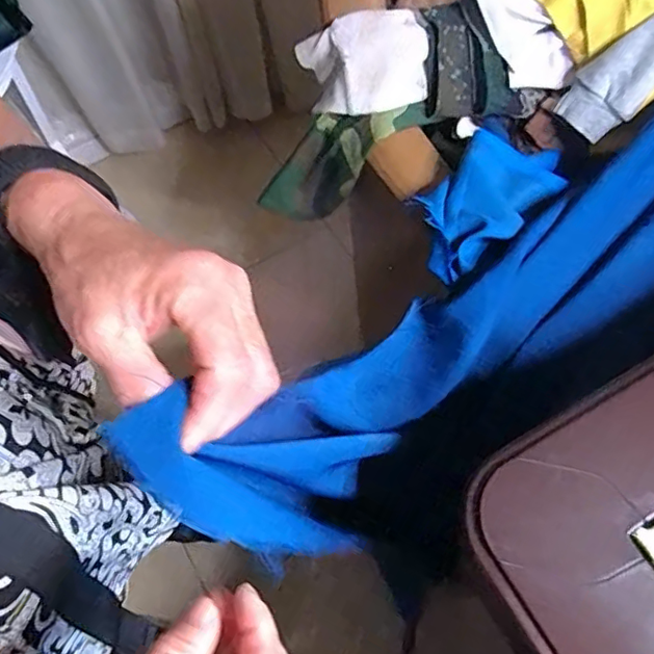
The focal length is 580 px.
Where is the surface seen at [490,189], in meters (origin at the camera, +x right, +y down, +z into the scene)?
(0.159, -0.133, 0.562)

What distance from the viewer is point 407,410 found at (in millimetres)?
480

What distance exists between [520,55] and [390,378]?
1.288 feet

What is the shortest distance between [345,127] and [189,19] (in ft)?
2.441

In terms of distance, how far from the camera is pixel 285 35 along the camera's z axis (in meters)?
1.293

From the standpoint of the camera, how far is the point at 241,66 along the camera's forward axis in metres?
1.296

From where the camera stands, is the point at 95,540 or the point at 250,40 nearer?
the point at 95,540

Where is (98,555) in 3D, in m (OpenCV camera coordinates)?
(-0.152, 0.153, 0.389)

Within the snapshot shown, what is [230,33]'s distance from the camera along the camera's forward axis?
1.241 metres

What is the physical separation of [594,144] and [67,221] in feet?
1.863

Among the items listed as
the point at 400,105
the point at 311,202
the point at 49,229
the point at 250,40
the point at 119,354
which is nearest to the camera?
the point at 119,354

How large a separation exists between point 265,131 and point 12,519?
1285 mm

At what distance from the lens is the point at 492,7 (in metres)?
0.601

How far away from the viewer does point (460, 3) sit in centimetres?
60.7

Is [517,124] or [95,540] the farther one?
[517,124]

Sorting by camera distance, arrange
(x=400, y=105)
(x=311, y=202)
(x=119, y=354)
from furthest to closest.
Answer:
(x=311, y=202)
(x=400, y=105)
(x=119, y=354)

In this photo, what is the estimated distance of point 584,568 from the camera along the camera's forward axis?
325mm

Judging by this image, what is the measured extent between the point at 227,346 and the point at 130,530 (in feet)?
0.868

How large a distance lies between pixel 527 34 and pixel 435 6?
102 millimetres

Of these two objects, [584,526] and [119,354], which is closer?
[119,354]

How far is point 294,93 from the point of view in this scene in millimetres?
1400

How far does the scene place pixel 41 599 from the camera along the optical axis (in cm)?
33.0

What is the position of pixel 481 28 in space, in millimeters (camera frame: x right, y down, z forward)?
(163, -312, 614)
